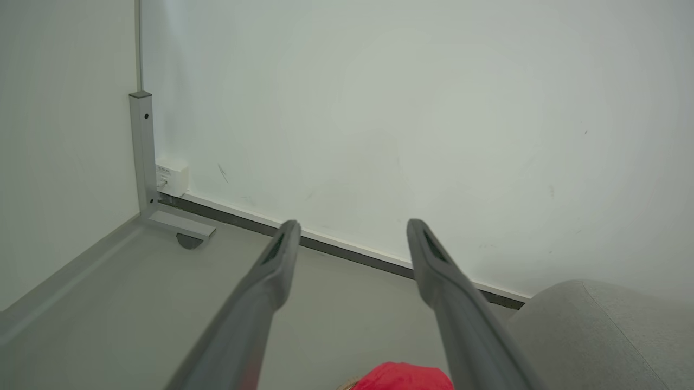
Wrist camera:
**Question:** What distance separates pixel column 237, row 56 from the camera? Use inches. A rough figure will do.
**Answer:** About 24 inches.

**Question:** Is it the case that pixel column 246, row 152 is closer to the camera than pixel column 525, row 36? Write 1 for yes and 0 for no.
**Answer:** 0

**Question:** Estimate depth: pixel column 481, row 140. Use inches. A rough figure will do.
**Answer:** About 26 inches.

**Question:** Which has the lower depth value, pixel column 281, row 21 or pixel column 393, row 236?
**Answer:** Pixel column 281, row 21.

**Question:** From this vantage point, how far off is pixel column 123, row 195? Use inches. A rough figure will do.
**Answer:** About 23 inches.

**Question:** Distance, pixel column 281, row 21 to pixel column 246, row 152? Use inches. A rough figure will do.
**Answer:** About 13 inches.

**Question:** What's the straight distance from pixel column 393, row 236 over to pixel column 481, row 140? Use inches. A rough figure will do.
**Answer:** About 14 inches.

